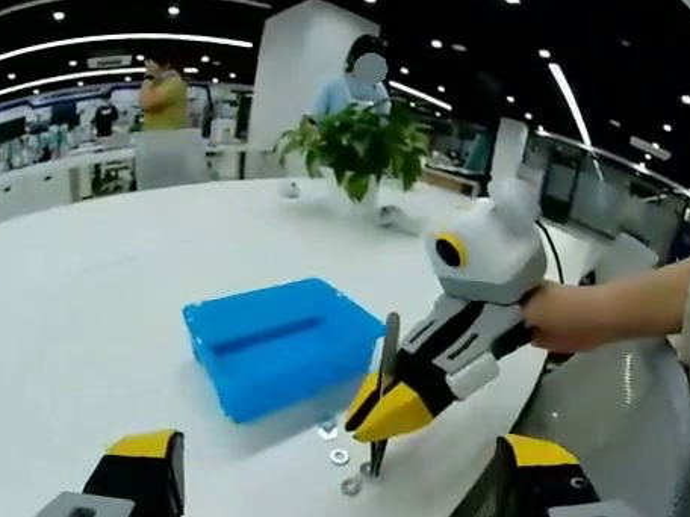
1. depth of pixel x=262, y=49
In metres, please.
approximately 3.280 m
2. Pixel x=545, y=259 vs pixel x=279, y=201: is the first one nearer the camera? Return a boolean.
true
3. Report the depth value at pixel x=211, y=112. In metres, please.
approximately 4.155 m
4. Tell me how far into the scene pixel x=595, y=141 sits, measured from the camera. In metres, please.
approximately 4.094 m
5. Hey, which is nearer the camera, pixel x=421, y=507 or pixel x=251, y=260?
pixel x=421, y=507
6. Checking: how far is pixel x=279, y=201 from pixel x=595, y=141, in metres?
approximately 5.950 m
